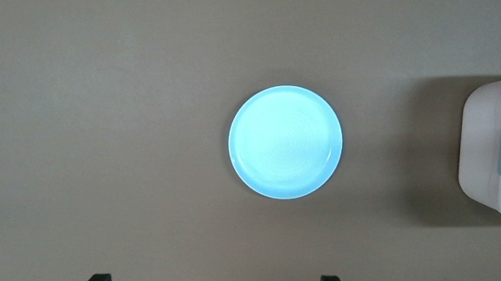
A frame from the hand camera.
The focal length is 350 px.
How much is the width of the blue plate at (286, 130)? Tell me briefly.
Probably around 185 millimetres.
